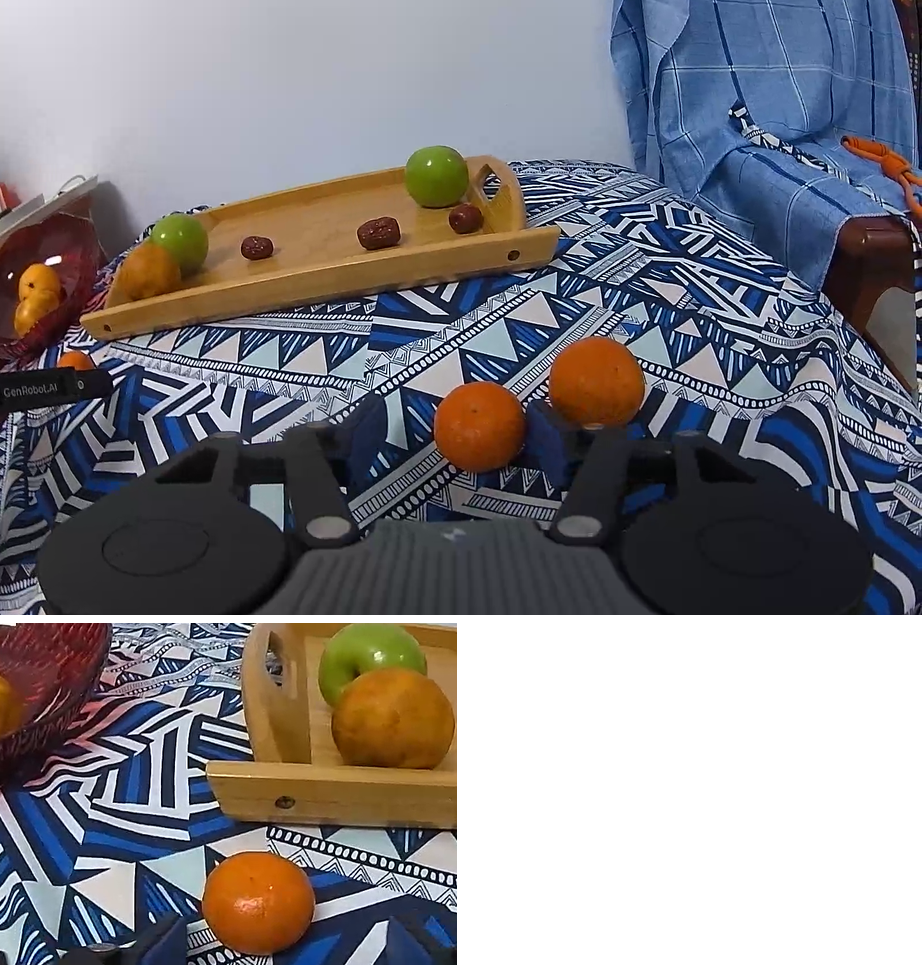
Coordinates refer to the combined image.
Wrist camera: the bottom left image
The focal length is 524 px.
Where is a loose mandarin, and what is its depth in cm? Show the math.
Position in the image: (259, 904)
Edge pixels: (203, 892), (313, 914)
Size in pixels = √((313 - 203)² + (914 - 892)²) = 112 px
Physical size ≈ 3.5 cm
Distance from the camera = focal length × physical size / size in pixels = 524 × 3.5 / 112 = 16.4 cm
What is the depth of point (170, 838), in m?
0.21
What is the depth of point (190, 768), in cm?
25.5
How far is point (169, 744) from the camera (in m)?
0.28
